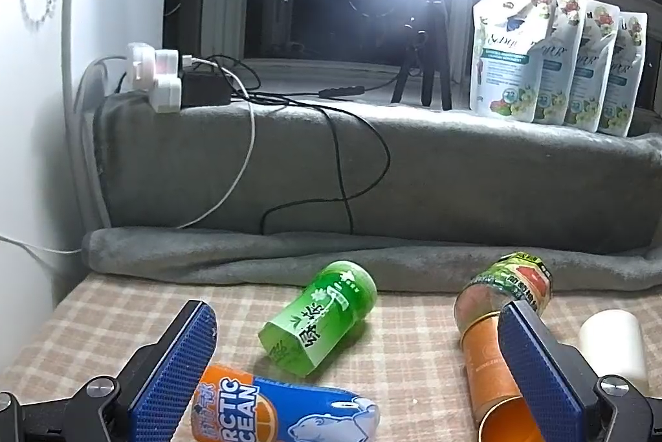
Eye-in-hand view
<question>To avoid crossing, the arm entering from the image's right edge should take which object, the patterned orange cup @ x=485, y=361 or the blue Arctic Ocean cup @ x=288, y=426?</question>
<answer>The patterned orange cup.</answer>
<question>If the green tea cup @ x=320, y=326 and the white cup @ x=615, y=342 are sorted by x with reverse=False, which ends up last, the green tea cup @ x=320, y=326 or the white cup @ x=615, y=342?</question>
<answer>The white cup.</answer>
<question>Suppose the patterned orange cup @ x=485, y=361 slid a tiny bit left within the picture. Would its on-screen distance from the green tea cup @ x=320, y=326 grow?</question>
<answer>No.</answer>
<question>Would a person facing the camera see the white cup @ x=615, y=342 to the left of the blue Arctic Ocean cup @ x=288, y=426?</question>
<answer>Yes.</answer>
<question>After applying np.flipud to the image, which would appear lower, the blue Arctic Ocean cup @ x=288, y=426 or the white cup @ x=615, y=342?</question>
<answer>The white cup.</answer>
